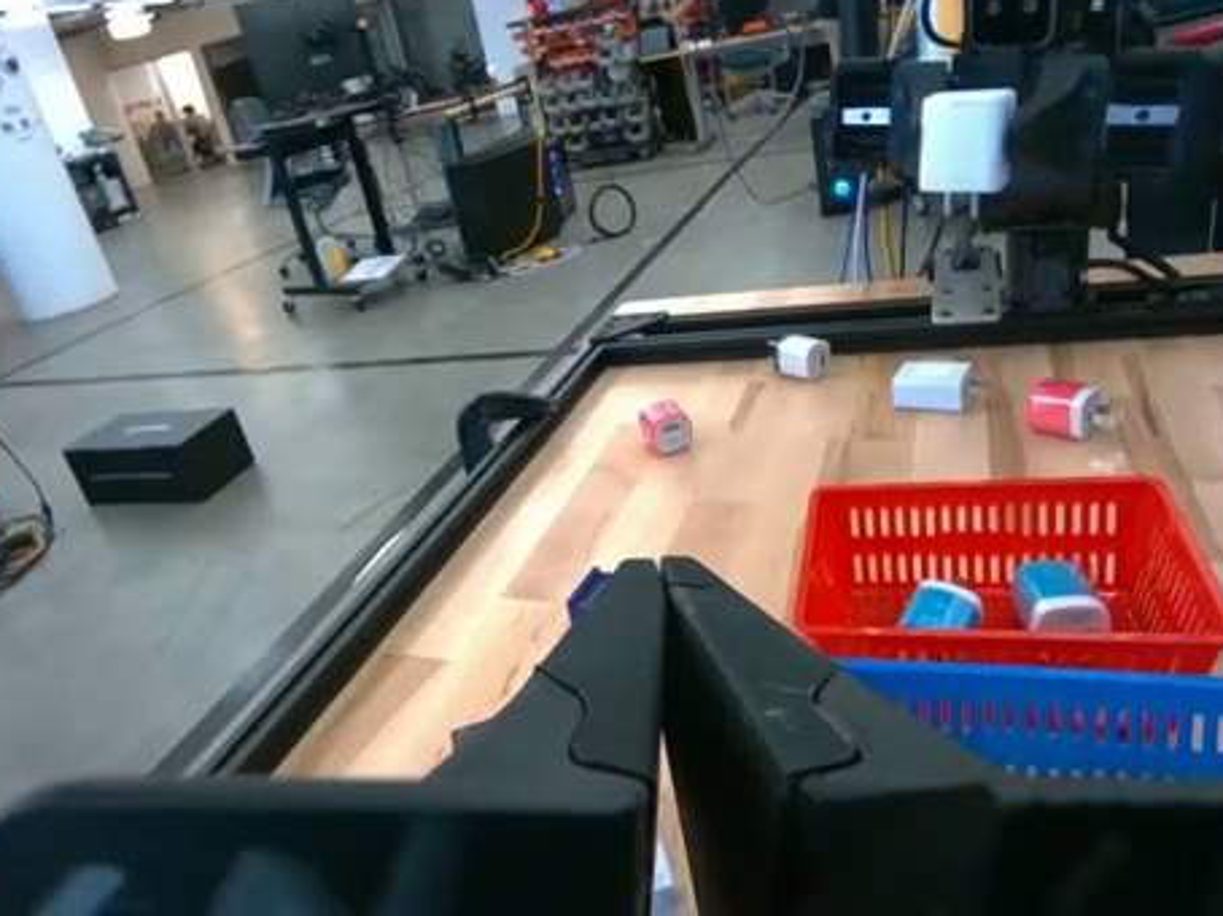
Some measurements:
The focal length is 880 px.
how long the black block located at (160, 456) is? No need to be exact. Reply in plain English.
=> That's around 62 centimetres.
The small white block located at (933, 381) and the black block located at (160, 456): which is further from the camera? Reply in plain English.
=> The black block is more distant.
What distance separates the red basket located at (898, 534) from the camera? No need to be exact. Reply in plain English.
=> The red basket located at (898, 534) sits about 43 centimetres away.
